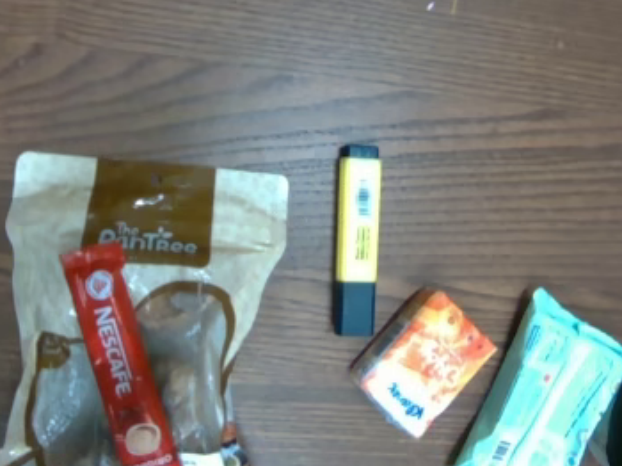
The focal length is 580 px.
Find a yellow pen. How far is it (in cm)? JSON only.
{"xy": [358, 180], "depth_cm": 35.0}
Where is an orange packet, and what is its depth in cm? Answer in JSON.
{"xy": [429, 349], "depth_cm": 34.5}
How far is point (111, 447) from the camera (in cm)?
30.7
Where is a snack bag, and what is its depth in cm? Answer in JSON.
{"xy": [192, 219], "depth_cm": 33.3}
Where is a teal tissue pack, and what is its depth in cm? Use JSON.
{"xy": [564, 367], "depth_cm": 36.1}
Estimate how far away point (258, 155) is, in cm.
35.4
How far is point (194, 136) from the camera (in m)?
0.35
